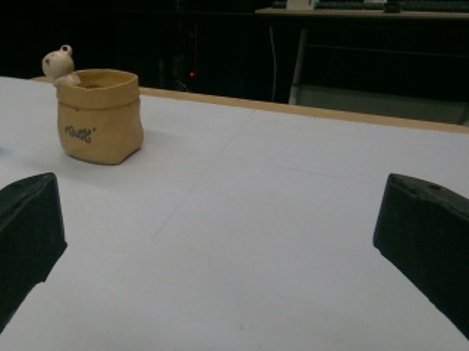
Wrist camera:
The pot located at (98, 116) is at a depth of 28.3cm.
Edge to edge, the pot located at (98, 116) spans 7.8cm.
